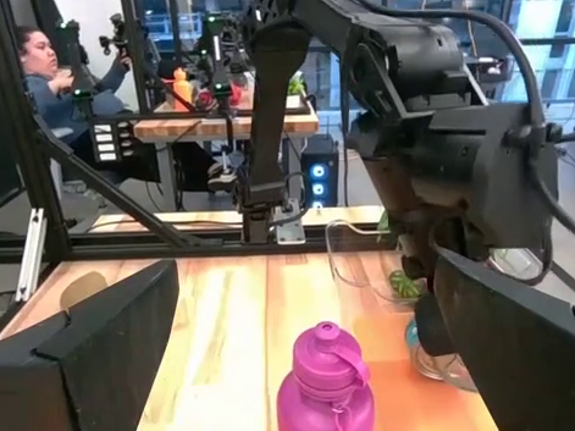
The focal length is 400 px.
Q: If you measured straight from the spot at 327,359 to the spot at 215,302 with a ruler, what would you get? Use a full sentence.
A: A straight line from the spot at 327,359 to the spot at 215,302 would be 36.9 cm long.
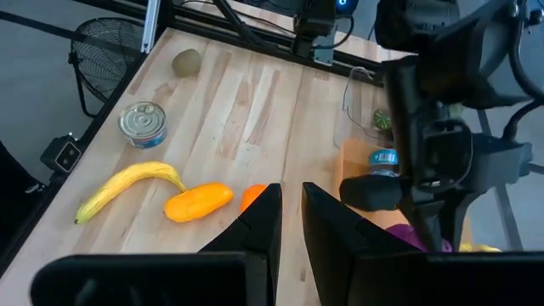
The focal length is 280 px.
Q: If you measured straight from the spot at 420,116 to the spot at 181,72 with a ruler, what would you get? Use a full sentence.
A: A straight line from the spot at 420,116 to the spot at 181,72 would be 52.6 cm long.
